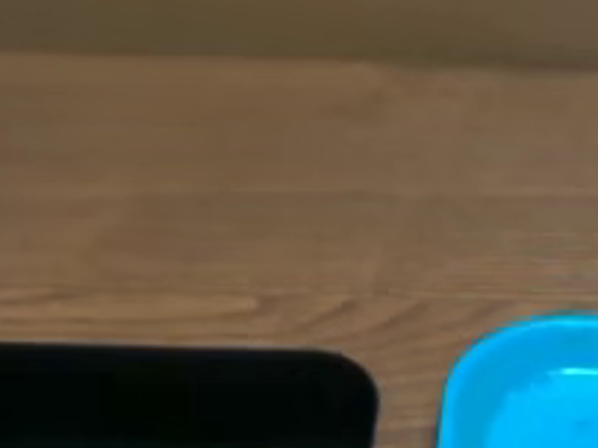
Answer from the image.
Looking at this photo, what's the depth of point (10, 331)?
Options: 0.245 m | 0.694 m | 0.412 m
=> 0.412 m
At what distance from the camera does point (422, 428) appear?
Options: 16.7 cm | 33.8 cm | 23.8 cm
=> 33.8 cm
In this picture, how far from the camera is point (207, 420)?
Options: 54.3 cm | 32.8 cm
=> 32.8 cm
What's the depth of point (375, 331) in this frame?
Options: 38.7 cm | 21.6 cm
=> 38.7 cm
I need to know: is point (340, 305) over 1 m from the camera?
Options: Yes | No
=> No
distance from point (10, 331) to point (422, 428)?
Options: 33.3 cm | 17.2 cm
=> 17.2 cm
